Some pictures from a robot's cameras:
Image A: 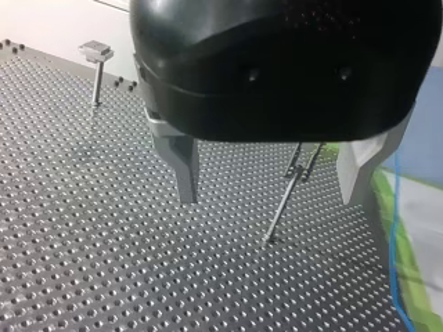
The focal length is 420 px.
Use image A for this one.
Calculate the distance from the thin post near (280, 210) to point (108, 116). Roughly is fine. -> 37 centimeters.
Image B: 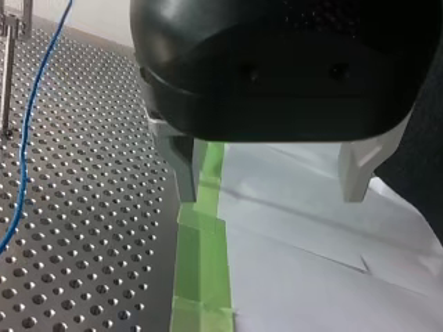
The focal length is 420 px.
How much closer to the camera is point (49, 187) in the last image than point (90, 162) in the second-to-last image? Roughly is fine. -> 22 centimeters.
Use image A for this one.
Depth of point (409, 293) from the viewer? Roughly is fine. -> 57 centimeters.
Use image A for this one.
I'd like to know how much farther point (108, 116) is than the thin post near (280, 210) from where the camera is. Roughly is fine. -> 19 centimeters.
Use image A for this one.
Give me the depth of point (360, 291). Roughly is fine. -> 55 centimeters.
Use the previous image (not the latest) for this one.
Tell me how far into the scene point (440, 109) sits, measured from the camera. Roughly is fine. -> 120 centimeters.
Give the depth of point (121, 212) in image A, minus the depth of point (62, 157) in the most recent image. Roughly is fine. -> 10 centimeters.
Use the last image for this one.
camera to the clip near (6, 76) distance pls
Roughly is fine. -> 42 centimeters.
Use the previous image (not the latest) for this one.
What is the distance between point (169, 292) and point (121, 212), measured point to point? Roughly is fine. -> 14 centimeters.
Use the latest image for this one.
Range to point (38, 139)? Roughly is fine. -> 46 centimeters.
